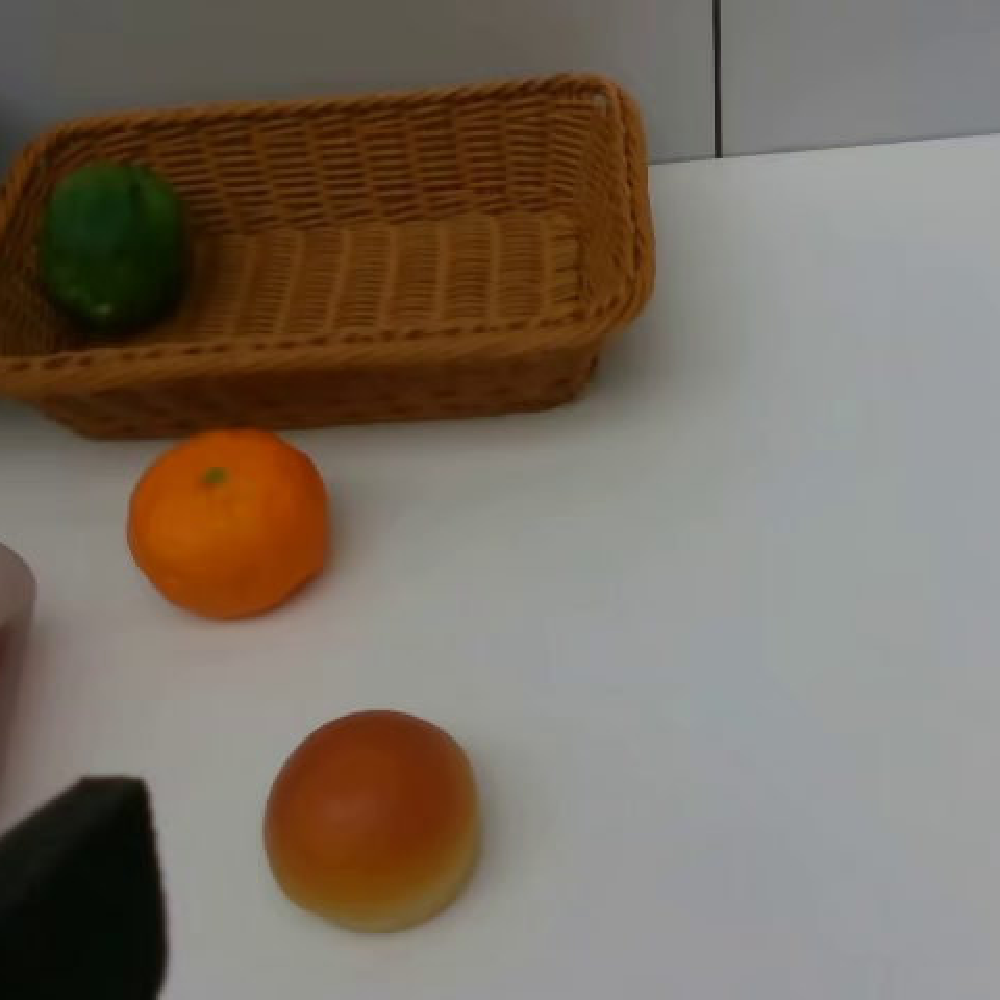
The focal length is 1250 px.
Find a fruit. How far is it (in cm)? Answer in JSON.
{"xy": [230, 511], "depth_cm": 43.9}
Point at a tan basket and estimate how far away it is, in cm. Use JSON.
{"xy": [419, 255], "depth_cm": 58.3}
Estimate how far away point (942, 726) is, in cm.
40.8
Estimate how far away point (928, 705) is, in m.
0.41
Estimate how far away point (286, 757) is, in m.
0.42
